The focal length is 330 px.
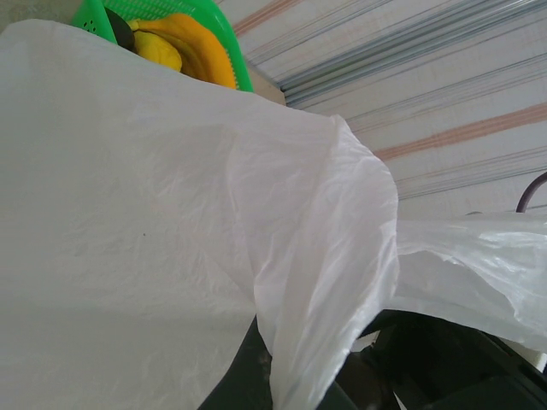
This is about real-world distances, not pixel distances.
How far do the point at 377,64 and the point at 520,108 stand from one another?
33.4 centimetres

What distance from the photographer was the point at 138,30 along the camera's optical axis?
411mm

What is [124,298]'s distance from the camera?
189mm

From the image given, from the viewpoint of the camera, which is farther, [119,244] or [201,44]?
[201,44]

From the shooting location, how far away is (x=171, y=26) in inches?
16.34

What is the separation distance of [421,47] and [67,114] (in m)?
0.838

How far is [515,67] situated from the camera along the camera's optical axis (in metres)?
0.716

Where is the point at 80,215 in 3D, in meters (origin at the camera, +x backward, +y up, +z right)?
(-0.196, -0.008, -0.112)

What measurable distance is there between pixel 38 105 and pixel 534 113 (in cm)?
87.2

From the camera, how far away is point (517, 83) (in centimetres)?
71.4

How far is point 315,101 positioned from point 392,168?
28.5 cm

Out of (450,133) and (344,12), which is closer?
(344,12)

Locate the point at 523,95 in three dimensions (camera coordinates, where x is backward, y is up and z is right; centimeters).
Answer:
(-70.9, 23.2, 54.5)

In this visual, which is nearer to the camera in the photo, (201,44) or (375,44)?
(201,44)

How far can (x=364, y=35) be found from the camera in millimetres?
786

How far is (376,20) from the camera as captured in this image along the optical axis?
73.9cm

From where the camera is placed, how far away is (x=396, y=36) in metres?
0.799

